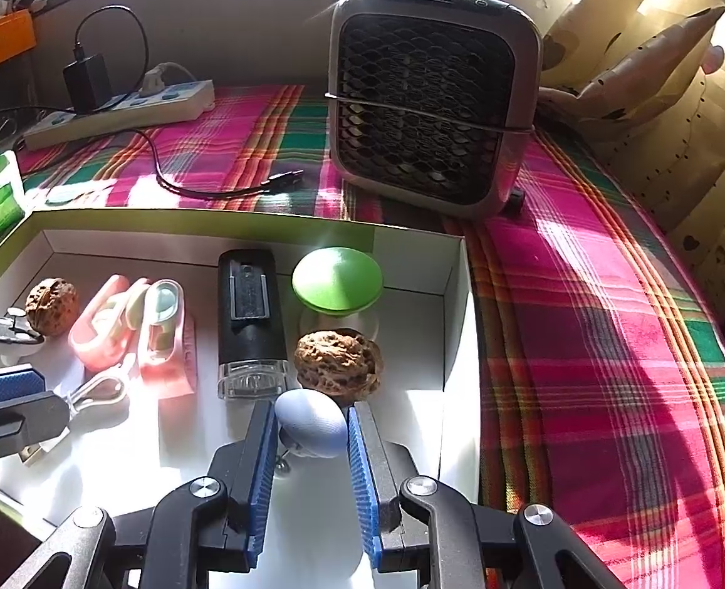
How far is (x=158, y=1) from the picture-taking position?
37.2cm

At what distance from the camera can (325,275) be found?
142mm

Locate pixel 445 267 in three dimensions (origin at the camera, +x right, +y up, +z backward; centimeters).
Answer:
(3.6, 1.2, -16.6)

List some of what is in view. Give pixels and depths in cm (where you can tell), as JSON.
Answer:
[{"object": "power strip", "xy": [123, 113], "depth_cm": 32.1}, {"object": "pale blue round knob", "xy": [312, 421], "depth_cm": 10.6}, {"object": "green mushroom-shaped knob", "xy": [338, 279], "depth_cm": 14.1}, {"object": "grey fan heater", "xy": [430, 97], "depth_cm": 17.8}, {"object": "coiled white USB cable", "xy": [98, 395]}]

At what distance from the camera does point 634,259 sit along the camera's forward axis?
0.227 metres

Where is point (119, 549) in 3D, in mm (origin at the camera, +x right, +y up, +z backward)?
(-47, -51, -53)

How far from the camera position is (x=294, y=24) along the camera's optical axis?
415 mm

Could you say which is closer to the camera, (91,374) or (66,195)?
(91,374)

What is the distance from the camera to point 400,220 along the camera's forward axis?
0.221 meters

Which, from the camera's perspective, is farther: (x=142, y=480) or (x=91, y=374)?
(x=91, y=374)

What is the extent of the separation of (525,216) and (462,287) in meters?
0.133

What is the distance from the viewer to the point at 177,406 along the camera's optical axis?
5.16 inches

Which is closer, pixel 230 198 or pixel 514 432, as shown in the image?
pixel 514 432

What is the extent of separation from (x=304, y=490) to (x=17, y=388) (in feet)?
0.383

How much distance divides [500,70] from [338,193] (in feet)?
0.412

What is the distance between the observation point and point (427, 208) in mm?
226

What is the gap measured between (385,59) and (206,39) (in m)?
0.407

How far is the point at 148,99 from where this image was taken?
333mm
